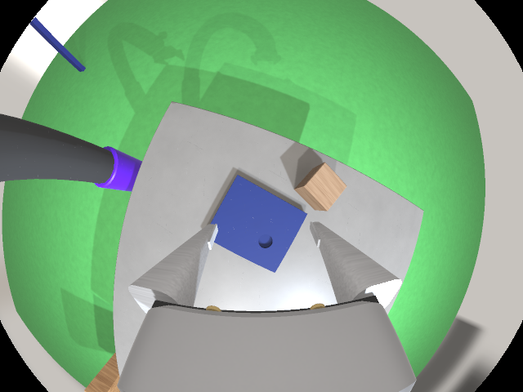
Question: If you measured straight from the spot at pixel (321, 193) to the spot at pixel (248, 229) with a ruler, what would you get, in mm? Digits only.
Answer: 135

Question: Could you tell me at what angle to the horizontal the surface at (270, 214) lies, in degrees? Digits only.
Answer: 0

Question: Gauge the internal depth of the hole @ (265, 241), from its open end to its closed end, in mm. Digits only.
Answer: 7

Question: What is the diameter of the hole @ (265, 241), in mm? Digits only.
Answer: 25

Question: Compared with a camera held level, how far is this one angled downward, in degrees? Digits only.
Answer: 84

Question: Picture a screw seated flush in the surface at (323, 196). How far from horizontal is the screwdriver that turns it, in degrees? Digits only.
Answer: 90

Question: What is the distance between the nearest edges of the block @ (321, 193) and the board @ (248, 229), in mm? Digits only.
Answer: 18

